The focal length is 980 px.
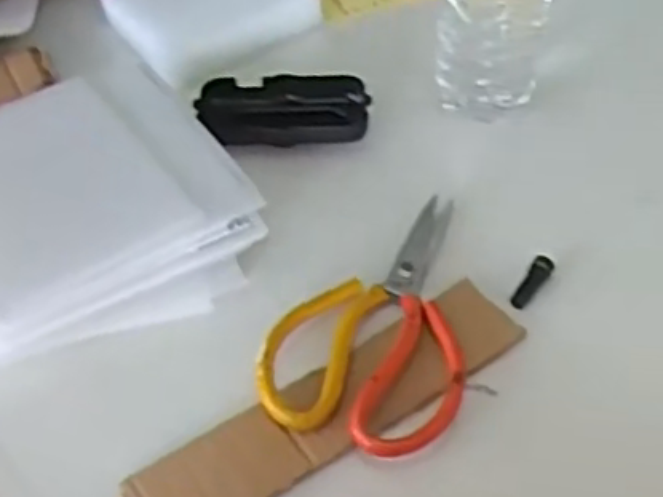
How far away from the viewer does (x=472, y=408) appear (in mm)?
496

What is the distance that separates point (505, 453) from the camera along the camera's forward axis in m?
0.489

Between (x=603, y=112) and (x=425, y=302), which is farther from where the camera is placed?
(x=603, y=112)

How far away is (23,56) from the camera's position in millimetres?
693

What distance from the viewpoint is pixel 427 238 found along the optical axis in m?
0.571

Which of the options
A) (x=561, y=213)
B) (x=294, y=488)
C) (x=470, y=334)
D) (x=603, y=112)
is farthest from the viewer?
(x=603, y=112)

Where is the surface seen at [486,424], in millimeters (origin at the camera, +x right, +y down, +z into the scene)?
(79, 89, 493)

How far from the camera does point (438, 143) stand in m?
0.628

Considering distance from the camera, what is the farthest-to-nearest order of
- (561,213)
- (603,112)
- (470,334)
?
(603,112) > (561,213) > (470,334)

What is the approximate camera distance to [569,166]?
0.618m

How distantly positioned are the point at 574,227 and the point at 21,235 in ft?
1.050

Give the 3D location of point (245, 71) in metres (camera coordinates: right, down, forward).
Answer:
(-0.058, -0.119, 0.657)

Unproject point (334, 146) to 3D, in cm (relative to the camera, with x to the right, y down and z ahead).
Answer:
(0.2, -6.4, 61.5)

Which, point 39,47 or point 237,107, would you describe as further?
point 39,47

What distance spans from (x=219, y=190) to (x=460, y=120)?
176 millimetres

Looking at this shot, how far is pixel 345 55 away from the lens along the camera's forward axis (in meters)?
0.687

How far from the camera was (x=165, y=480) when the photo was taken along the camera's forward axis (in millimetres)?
477

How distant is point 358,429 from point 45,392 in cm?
16.0

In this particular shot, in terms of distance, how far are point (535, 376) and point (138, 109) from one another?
11.52 inches

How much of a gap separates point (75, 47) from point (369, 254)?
28.1 cm

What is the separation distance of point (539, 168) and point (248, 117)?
188 mm

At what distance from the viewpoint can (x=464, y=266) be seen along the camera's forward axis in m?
0.558

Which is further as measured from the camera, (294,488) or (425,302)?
(425,302)
